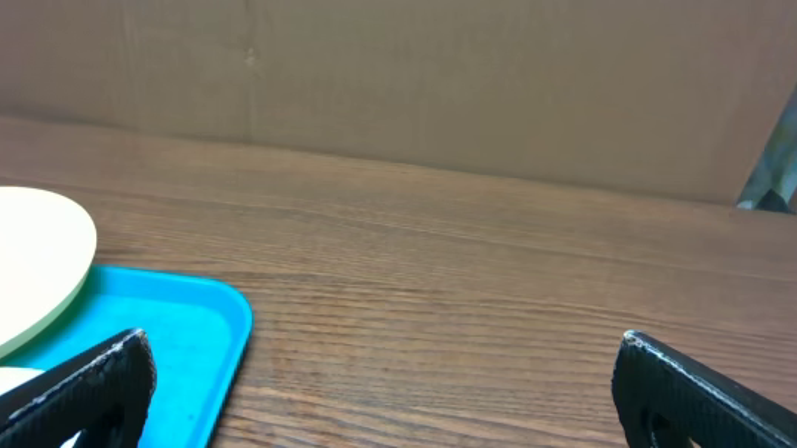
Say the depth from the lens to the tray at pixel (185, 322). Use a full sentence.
The camera is separated from the tray at pixel (185, 322) by 0.336 m.

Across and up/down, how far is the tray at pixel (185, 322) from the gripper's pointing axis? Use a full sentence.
The in-plane displacement from the gripper axis to the tray at pixel (185, 322) amounts to 0.138 m left and 0.160 m down.

